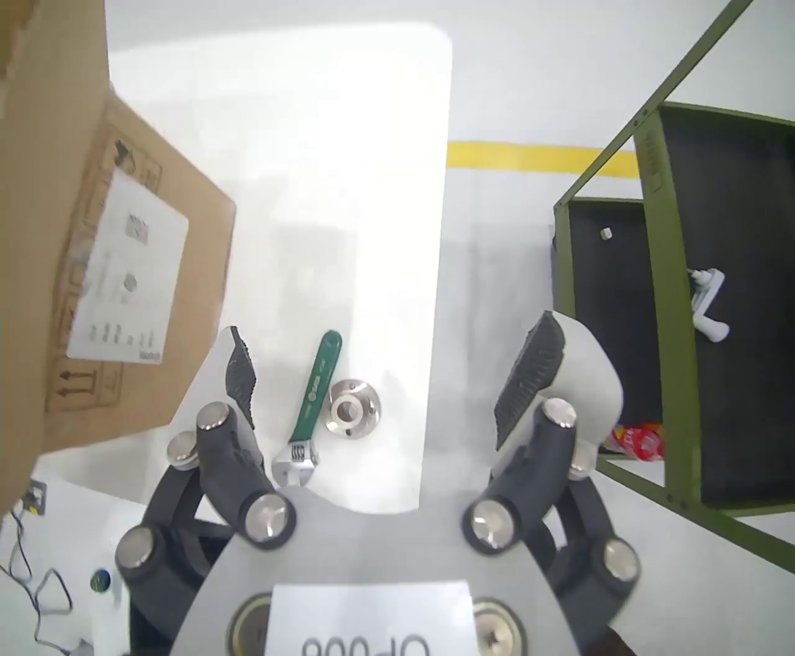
> What's the distance from my viewpoint to the green-handled wrench in inches? A rough figure will do. Answer in a sentence.
The depth is 11 inches.
> Between the round metal flange @ (354, 409) and the green metal rack @ (671, 312), how far is it in inches? A rough figure will do. Answer in a sentence.
That's roughly 19 inches.
> What width must the gripper clear to close on the round metal flange in inches? A rough figure will do. Answer in a sentence.
I'd say 2 inches.
> Work out how far the green metal rack is from the camera's viewpoint. Measure in inches. A rough figure will do. Tell me briefly.
Close to 17 inches.
> Range to the round metal flange in inches? A rough figure will do. Tell me briefly.
Looks like 11 inches.
